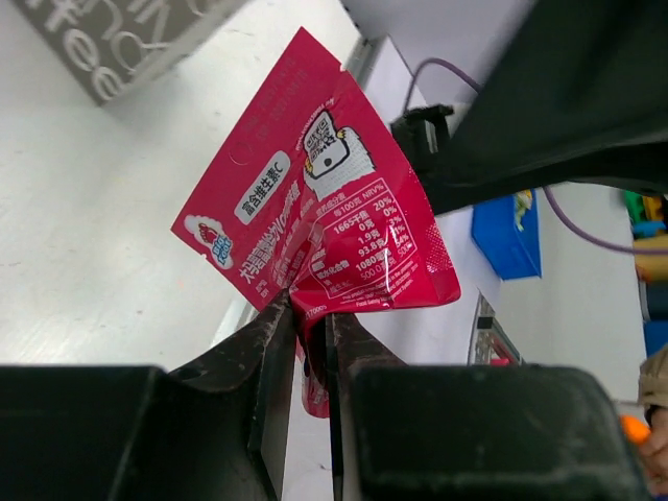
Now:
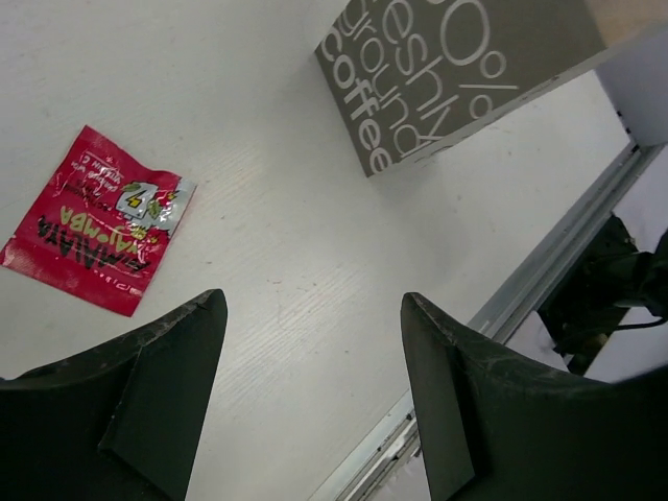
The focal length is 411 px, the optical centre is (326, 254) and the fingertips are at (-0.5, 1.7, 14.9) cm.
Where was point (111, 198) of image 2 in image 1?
out of view
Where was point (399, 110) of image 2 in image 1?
[107, 13]
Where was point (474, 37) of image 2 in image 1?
out of view
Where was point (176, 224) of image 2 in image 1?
out of view
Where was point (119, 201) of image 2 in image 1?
out of view
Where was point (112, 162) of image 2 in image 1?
out of view
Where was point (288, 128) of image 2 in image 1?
out of view
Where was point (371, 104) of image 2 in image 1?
[67, 8]
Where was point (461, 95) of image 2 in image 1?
out of view
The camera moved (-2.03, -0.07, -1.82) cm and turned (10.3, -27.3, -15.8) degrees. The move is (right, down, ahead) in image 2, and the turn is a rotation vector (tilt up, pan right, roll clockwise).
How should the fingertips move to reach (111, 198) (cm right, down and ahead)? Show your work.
Match in image 1: out of view, so can't triangulate
Depth by eye ≈ 28.6 cm
Right of the camera = (x - centre x) × depth / focal length = (111 - 326) × 28.6 / 411 = -15.0 cm
Down from the camera = (y - centre y) × depth / focal length = (198 - 254) × 28.6 / 411 = -3.9 cm
Offset = (right, down, depth) - fingertips = (-15.0, -3.9, 28.6) - (-0.5, 1.7, 14.9) = (-14.5, -5.6, 13.7) cm
Is that point where the fingertips would close? no
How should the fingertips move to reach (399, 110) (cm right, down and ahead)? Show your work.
Match in image 1: (107, 13)
Lens distortion: small, but the parallax is too slight for a reliable depth
Depth by eye ≈ 31.6 cm
Right of the camera ≈ 5.7 cm
Down from the camera ≈ -11.2 cm
Offset = (right, down, depth) - fingertips = (5.7, -11.2, 31.6) - (-0.5, 1.7, 14.9) = (6.2, -12.9, 16.7) cm
Is that point where the fingertips would close? no
